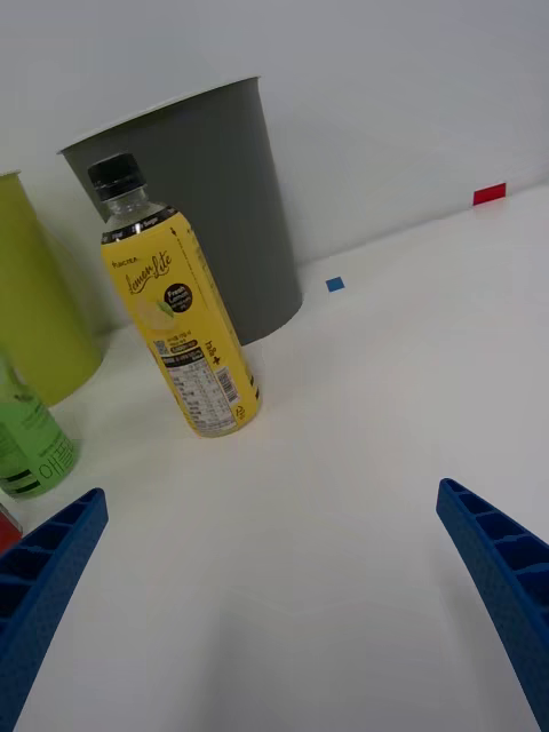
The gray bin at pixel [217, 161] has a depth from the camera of 0.384 metres.
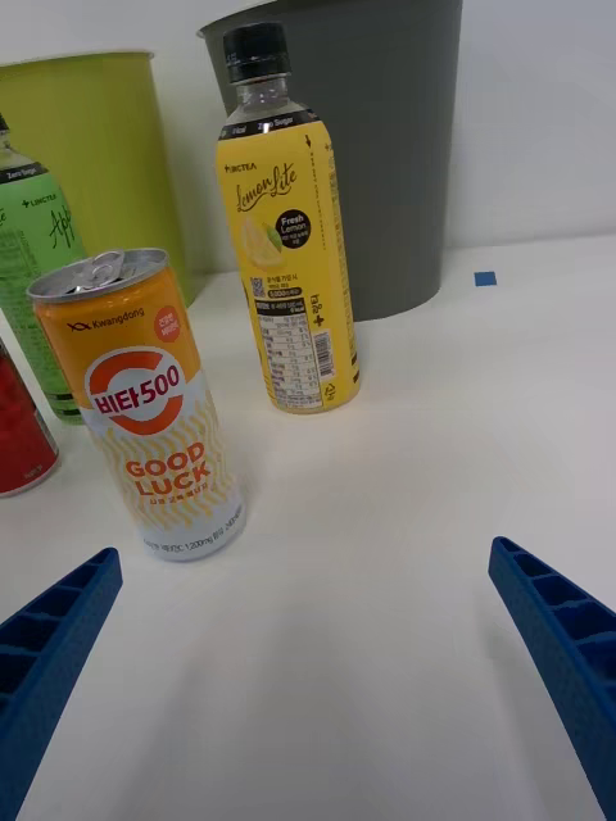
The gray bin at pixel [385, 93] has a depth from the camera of 0.340 metres.
